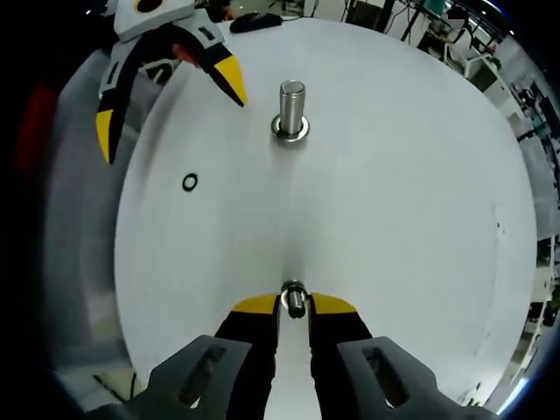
Now find how far the spot at 192,164 is from the spot at 374,246. (Unit: inches) Answer in JSON.

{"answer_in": 7.7}

Give me the depth of the spot at 268,142. (Unit: inches) Answer in JSON.

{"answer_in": 6.8}

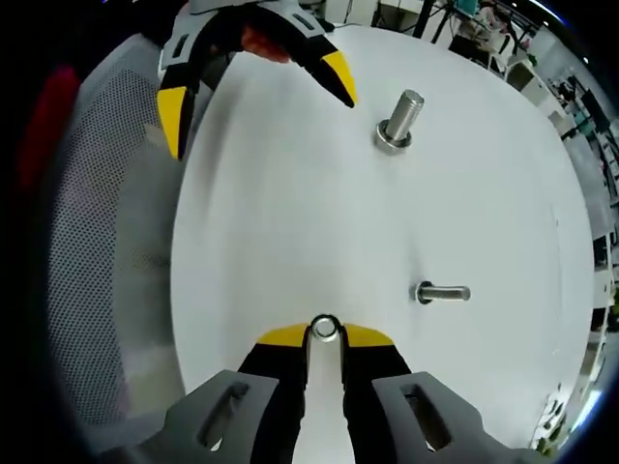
Now find how far the spot at 212,334 is from the spot at 303,339. (Unit: inches) Answer in JSON.

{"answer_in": 4.1}

Give me the depth of the spot at 447,342. (Unit: inches) Answer in JSON.

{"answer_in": 5.6}

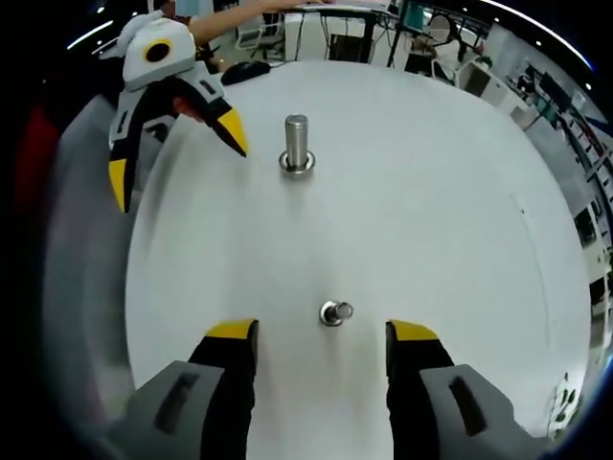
Now find how far the spot at 204,143 is from the spot at 236,236. (Unit: inches) Answer in JSON.

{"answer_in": 6.3}

Give me the depth of the spot at 307,181. (Unit: inches) Answer in JSON.

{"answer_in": 8.0}

